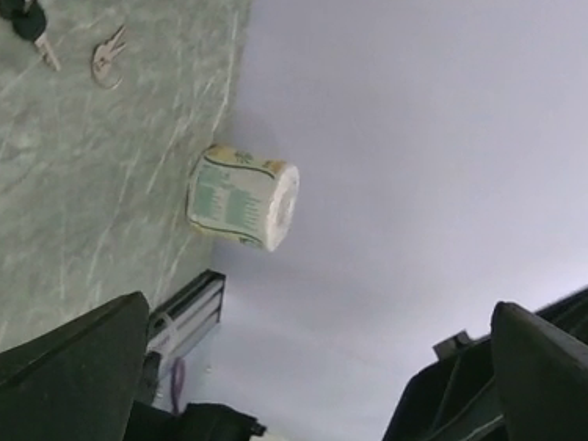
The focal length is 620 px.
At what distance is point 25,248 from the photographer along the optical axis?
0.424 m

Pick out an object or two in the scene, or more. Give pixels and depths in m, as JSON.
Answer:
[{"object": "tape roll", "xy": [243, 196], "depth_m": 0.644}]

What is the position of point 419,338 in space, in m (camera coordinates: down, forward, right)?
(0.155, 0.796, 0.166)

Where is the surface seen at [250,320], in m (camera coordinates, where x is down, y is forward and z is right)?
(0.139, 0.854, -0.060)

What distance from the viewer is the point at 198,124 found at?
64.4 centimetres

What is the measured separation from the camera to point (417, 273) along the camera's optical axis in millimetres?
773

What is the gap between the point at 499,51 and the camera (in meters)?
0.679

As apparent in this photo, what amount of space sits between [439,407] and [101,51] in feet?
1.146

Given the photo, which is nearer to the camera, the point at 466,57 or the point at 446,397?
the point at 446,397

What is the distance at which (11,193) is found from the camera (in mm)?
396

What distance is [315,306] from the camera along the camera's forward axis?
0.822 m

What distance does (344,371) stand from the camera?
0.838 meters

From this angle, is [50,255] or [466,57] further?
[466,57]

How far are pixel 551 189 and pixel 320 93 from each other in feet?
0.973

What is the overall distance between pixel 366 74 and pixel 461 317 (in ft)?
1.074

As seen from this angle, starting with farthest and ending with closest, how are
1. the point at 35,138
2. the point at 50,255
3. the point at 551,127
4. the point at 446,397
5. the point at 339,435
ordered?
1. the point at 339,435
2. the point at 551,127
3. the point at 50,255
4. the point at 35,138
5. the point at 446,397

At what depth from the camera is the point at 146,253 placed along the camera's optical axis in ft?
1.979

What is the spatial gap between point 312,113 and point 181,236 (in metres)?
0.221
